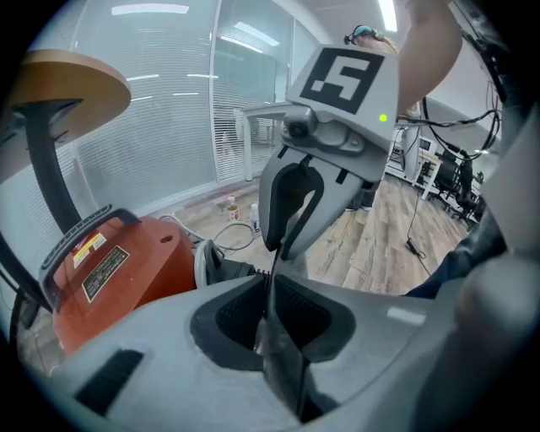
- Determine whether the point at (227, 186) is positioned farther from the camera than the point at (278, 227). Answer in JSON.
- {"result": true}
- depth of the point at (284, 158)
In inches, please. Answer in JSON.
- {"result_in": 5.0}
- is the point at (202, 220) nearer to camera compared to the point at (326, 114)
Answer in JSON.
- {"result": false}
